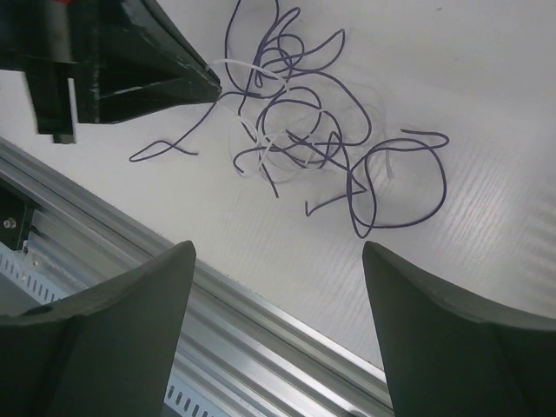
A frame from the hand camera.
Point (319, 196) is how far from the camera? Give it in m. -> I'd say 0.274 m.
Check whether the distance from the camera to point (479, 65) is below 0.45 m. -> yes
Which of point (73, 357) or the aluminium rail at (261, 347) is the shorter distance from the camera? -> Point (73, 357), I think.
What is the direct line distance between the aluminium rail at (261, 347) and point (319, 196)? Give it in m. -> 0.150 m or so.
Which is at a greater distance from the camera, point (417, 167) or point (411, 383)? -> Looks like point (417, 167).
